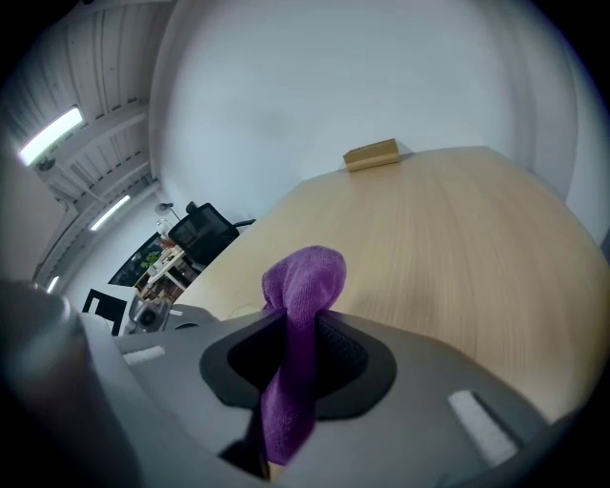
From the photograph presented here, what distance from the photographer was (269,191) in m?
1.102

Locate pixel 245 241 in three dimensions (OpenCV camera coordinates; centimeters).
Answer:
(-22.0, 0.7, 52.5)

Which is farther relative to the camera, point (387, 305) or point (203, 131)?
point (203, 131)

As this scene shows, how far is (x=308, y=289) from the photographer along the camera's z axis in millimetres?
99

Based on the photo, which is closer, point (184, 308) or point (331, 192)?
point (184, 308)

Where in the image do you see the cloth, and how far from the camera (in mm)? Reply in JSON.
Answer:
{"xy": [299, 314], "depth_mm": 92}

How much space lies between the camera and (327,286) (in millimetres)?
104

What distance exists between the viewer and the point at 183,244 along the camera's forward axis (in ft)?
3.351

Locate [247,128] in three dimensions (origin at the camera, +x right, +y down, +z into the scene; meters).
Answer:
(-0.377, -0.754, 0.793)

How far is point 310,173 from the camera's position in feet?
2.749

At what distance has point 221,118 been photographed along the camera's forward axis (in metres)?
0.808

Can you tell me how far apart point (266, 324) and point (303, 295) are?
3.2 cm

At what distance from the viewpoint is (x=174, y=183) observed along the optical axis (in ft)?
6.873

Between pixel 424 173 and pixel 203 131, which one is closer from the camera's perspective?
pixel 424 173

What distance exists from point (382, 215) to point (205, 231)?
1377 mm

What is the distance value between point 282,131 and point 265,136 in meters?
0.143

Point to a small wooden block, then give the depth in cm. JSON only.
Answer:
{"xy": [373, 153], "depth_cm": 50.8}

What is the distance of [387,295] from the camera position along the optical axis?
158 millimetres

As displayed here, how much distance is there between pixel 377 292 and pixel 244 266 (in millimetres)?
342
